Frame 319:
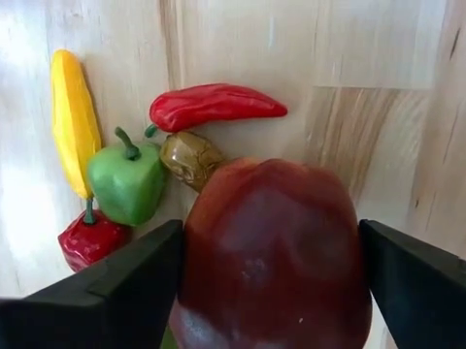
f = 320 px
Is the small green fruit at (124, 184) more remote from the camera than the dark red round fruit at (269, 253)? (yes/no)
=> Yes.
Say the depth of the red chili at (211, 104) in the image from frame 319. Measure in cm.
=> 12.0
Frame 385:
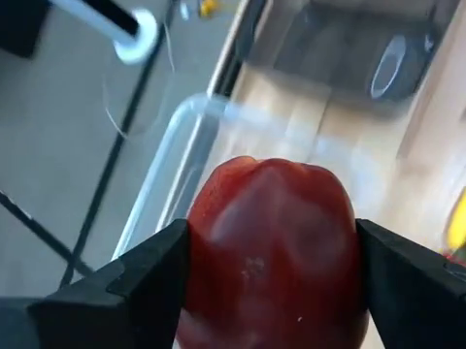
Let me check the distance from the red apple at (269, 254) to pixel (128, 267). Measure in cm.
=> 3.8
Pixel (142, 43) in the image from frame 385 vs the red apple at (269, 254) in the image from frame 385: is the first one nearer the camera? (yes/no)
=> No.
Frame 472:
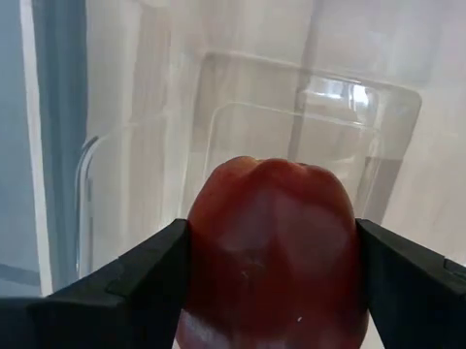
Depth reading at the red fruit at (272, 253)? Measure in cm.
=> 8.7
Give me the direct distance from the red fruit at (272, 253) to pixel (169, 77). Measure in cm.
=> 14.7
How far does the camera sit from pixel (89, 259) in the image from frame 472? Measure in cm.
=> 24.2
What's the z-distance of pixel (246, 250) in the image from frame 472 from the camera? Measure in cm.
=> 8.9
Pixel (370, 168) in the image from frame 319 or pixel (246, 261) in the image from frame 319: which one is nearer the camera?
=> pixel (246, 261) in the image from frame 319
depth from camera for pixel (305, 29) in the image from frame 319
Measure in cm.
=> 11.4
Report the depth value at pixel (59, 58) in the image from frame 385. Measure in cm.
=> 210.6
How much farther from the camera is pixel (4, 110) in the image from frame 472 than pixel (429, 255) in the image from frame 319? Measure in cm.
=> 14.1
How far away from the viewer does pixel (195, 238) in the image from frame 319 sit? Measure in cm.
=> 9.8
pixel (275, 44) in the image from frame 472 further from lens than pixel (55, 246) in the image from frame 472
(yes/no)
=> No.
